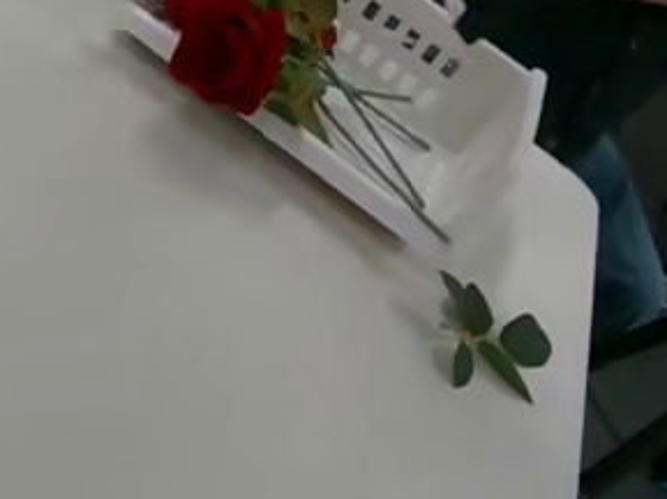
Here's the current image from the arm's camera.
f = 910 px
The width across the red rose located at 231,51 works out to 8.4 cm.
The red rose located at 231,51 is at a depth of 68.9 cm.
